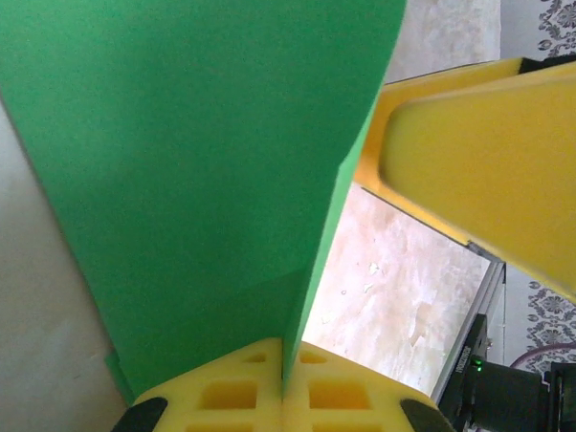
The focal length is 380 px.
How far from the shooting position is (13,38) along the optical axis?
64 millimetres

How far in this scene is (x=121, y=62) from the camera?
7.3 centimetres

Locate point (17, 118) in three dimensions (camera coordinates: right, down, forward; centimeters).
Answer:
(-4.8, -1.7, 6.5)

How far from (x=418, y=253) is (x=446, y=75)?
161 mm

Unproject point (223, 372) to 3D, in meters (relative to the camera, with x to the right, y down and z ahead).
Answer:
(-0.013, 0.031, 0.074)

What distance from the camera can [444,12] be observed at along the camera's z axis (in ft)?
0.90

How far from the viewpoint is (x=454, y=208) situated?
0.208ft

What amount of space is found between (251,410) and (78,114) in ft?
0.21

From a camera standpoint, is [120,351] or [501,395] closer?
[120,351]

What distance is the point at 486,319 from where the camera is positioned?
0.44 meters

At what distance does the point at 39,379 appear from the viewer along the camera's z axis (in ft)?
0.23

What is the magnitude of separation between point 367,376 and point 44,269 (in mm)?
65

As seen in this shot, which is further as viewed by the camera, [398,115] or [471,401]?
[471,401]

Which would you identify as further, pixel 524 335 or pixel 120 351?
pixel 524 335

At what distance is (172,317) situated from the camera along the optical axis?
0.09 metres

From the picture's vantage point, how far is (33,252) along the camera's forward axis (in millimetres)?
68
